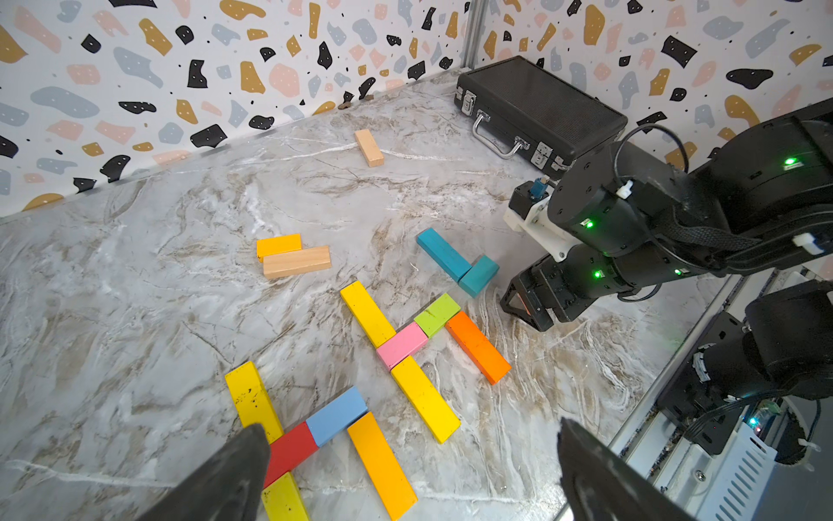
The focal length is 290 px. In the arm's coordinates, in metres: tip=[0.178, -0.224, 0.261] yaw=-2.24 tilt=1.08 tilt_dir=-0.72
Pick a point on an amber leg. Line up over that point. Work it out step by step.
Amber leg: pixel (380, 464)
Going straight down, the gripper lands at: (388, 471)
Offset right in the image: about -0.008 m
Offset up in the image: about 0.007 m
Image right, in the arm's axes = (cos(yaw), sin(yaw)) = (cos(-2.24), sin(-2.24)) = (-0.620, -0.784)
Image up, in the arm's axes = (-sin(yaw), cos(yaw)) = (0.784, -0.620)
Move = offset right * image right + offset up * image up = -0.008 * (-0.620, -0.784) + 0.007 * (0.784, -0.620) = (0.010, 0.002) m
Goal = tip + move = (0.178, -0.224) + (0.010, 0.002) = (0.188, -0.222) m
Length of the move = sqrt(0.010^2 + 0.002^2) = 0.010 m
Already lined up (within 0.02 m)? 0.010 < 0.02, so yes
